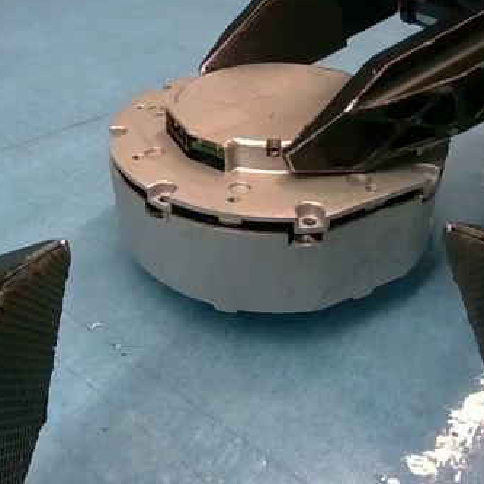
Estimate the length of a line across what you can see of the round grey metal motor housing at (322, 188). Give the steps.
Physical size ~ 7.9 cm
Edge pixels: (114, 188), (436, 188)
Size in pixels = 436 - 114 = 322 px
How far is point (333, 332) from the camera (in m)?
0.147
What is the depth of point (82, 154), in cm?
22.5
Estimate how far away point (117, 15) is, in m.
0.373
